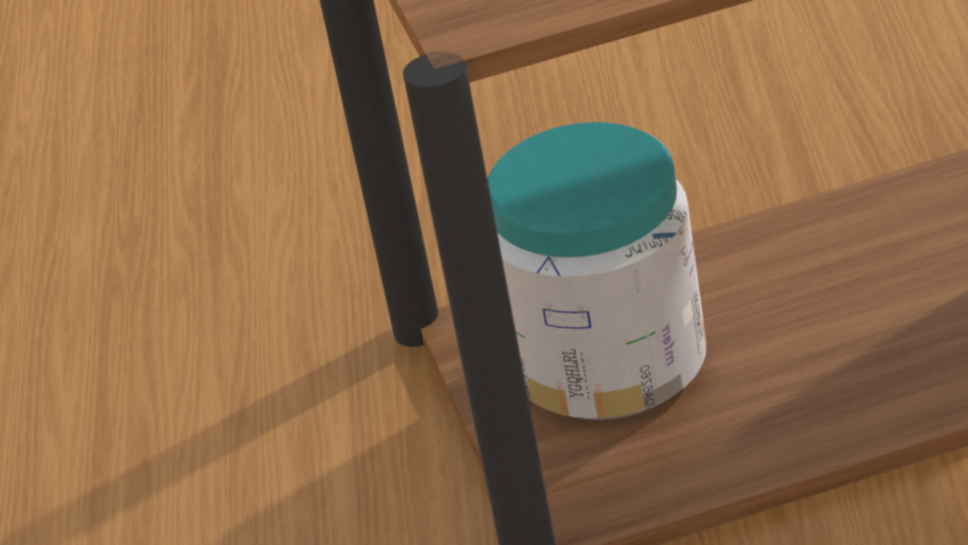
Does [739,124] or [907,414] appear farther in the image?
[739,124]

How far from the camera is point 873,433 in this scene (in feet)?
3.351

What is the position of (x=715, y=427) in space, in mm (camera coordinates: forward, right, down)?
(1039, 91, 61)

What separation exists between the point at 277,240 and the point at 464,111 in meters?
0.356

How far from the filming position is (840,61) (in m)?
1.253

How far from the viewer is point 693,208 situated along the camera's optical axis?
1.175 meters

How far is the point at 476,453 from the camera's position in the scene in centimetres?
105.6

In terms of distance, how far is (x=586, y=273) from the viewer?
100.3 cm

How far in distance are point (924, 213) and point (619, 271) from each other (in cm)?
18.8

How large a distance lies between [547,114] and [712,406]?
250 mm

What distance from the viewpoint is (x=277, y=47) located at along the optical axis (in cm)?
134.5

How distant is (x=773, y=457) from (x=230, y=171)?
35.5cm

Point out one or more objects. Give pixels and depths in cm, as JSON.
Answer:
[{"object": "jar", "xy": [598, 269], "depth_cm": 100.3}]

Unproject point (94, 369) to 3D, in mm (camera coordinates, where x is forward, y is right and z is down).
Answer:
(1148, -170, 42)

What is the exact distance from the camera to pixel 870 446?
101.5 centimetres

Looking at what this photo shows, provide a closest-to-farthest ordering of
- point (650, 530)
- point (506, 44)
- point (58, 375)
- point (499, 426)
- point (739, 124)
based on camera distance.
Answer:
point (506, 44) → point (499, 426) → point (650, 530) → point (58, 375) → point (739, 124)

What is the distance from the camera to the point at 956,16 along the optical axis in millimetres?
1269

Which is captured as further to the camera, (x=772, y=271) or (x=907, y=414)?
(x=772, y=271)
